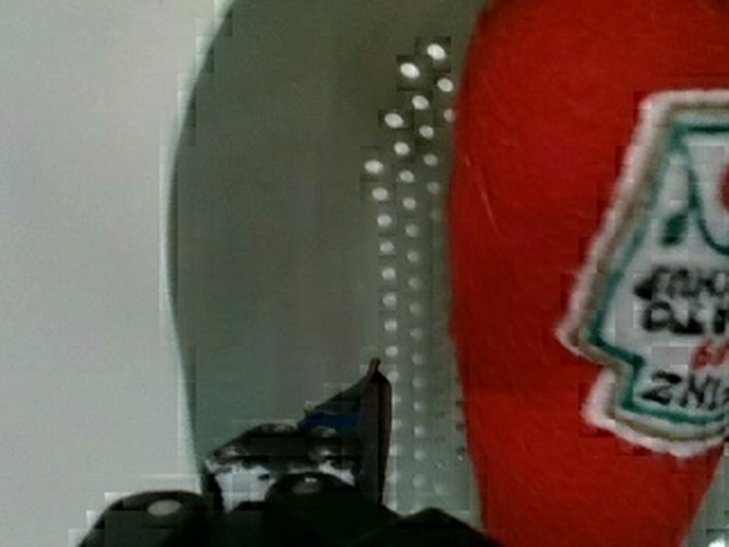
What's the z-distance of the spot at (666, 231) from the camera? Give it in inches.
~5 in.

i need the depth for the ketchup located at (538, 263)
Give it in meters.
~0.13 m.

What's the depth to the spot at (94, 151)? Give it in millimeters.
~173 mm.

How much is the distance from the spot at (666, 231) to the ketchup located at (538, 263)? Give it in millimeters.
~23 mm.

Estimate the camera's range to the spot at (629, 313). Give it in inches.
~5 in.

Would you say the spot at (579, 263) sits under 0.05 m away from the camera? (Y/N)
N.

